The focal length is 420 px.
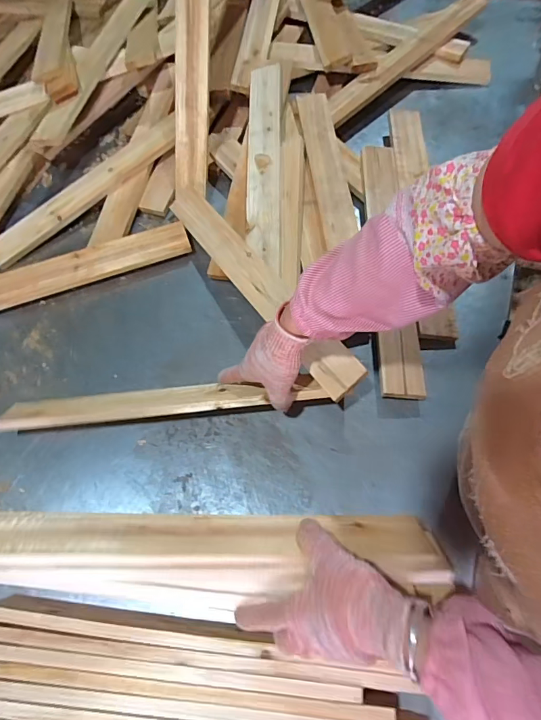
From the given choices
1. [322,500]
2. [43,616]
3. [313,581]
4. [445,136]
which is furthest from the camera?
[445,136]

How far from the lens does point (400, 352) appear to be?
0.620m

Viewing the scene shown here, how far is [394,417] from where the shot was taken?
0.618 m

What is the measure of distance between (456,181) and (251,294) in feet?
1.218

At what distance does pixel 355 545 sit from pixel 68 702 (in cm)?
34.1

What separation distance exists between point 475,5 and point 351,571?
108.1 centimetres

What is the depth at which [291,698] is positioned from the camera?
0.438 metres

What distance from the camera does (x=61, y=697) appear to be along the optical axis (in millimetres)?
443

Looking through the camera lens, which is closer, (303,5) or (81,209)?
(81,209)

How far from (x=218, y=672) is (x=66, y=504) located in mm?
291

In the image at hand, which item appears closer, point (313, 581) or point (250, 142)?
point (313, 581)

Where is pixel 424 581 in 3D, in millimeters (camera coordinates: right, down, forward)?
(165, 238, 453)

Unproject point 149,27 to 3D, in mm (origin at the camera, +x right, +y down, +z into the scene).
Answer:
(-268, -735, 934)

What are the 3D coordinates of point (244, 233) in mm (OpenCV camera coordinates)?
(-44, -214, 713)

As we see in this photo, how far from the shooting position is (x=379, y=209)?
74.0 cm

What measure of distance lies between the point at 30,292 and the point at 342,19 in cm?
83.1

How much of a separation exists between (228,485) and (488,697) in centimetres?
35.9

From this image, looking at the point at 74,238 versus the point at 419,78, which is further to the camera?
the point at 419,78

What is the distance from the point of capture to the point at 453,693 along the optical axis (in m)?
0.327

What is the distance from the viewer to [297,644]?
1.381 feet

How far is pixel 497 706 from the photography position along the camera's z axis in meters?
0.312

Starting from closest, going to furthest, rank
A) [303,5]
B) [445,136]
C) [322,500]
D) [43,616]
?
[43,616] < [322,500] < [445,136] < [303,5]

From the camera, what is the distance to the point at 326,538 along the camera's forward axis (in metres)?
0.442
